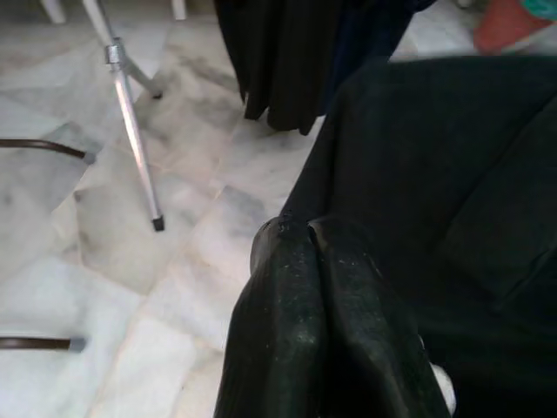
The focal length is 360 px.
Which one's nearer, the surface at (x=202, y=292) or the surface at (x=165, y=98)? Reply in plain English. Answer: The nearer one is the surface at (x=202, y=292).
Say the depth of the surface at (x=236, y=195). [cm] Reply in plain English. Answer: About 91.4 cm.
How far back from the lens is the surface at (x=163, y=329), in cm? Reply in plain English. Answer: Its depth is about 74.2 cm.
At what distance from the camera does the surface at (x=165, y=111) appear, in cm? Reply in plain English. Answer: That's 104.2 cm.
What depth would a depth sensor at the camera report for the surface at (x=2, y=87), in cm? Reply in plain English. Answer: I'd estimate 104.7 cm.
Depth estimate for the surface at (x=231, y=125), please. [cm] Reply in plain English. Answer: Estimated at 103.0 cm.
Determine the distance from the surface at (x=231, y=125) to the surface at (x=236, y=195). [cm] Reply in plain English. Answer: About 24.0 cm apart.
